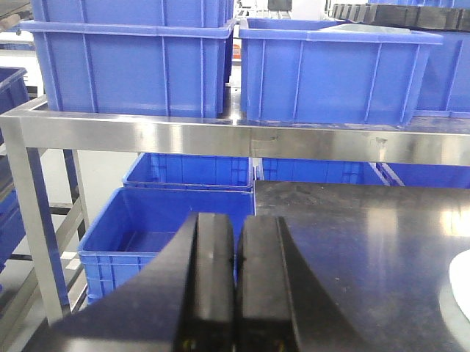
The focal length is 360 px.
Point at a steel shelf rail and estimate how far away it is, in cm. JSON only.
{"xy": [433, 139], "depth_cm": 62.2}
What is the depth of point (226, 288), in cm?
8.7
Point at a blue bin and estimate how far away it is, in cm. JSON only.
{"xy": [305, 75], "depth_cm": 65.5}
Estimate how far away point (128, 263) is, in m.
0.840
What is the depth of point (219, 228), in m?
0.109
